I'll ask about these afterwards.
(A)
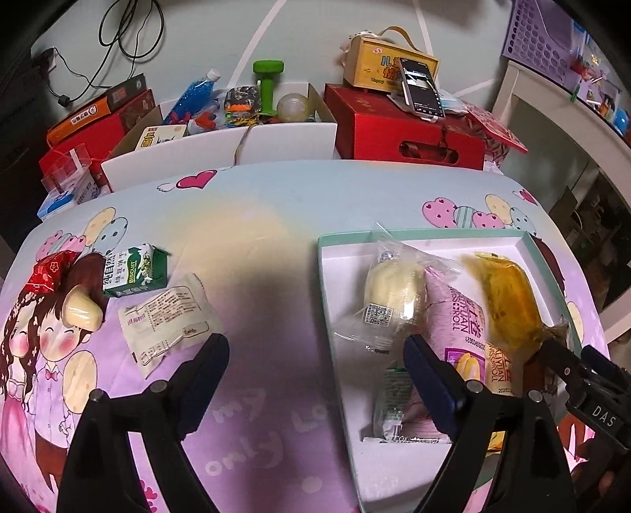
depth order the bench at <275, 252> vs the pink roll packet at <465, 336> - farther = the bench
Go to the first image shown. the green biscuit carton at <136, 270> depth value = 18 centimetres
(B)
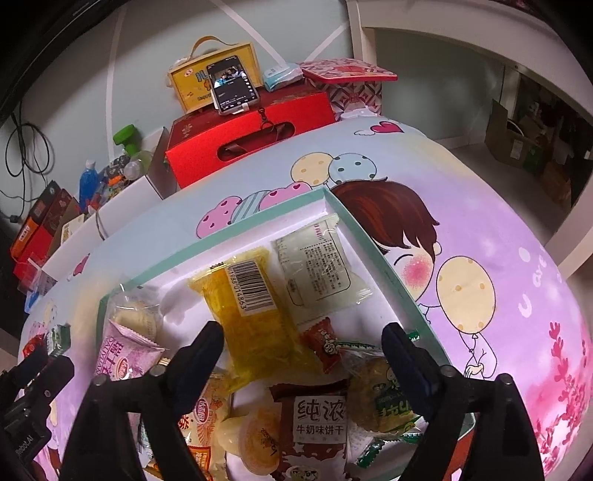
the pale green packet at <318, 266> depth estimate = 18 centimetres
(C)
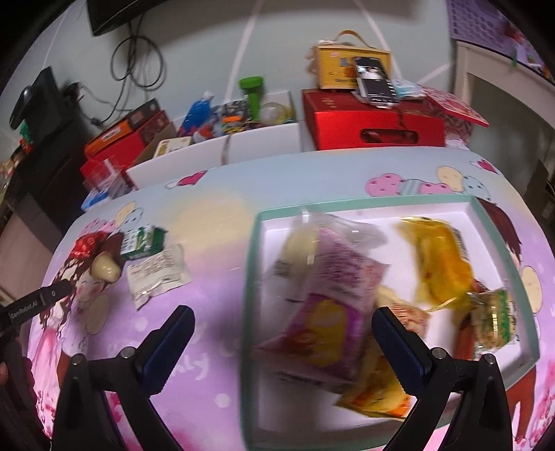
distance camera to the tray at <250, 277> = 20 centimetres
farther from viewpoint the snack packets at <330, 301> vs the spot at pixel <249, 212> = the spot at pixel <249, 212>
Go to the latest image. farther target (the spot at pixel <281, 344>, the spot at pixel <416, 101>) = the spot at pixel <416, 101>
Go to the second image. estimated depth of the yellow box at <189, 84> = 36 centimetres
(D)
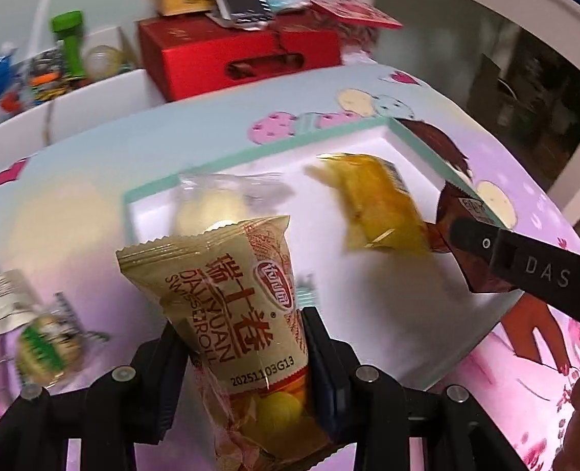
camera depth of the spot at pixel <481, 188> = 31 centimetres
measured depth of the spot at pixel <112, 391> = 6 centimetres
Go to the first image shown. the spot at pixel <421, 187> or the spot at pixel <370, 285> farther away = the spot at pixel <421, 187>
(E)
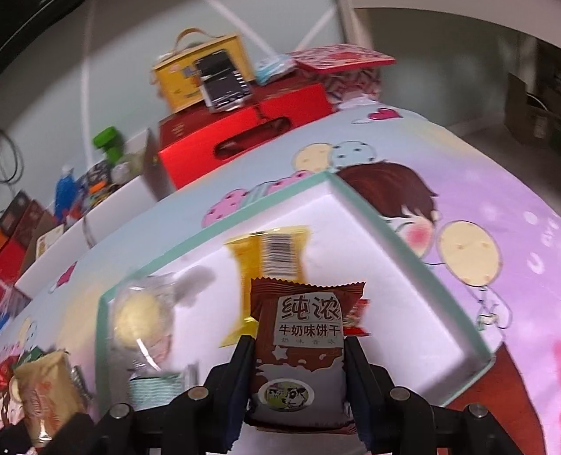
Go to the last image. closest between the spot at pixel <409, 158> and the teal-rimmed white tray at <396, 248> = the teal-rimmed white tray at <396, 248>
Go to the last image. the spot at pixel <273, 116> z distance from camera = 48 centimetres
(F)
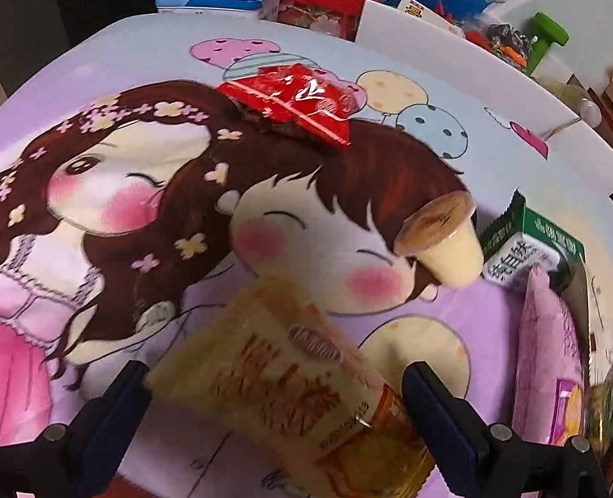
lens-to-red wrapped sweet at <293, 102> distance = 15 centimetres
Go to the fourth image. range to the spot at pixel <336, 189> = 29 centimetres
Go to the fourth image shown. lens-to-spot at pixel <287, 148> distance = 29 centimetres
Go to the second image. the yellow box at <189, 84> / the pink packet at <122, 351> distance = 54 centimetres
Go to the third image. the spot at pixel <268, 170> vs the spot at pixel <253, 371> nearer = the spot at pixel <253, 371>
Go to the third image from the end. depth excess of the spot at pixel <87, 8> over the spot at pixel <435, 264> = 17 centimetres
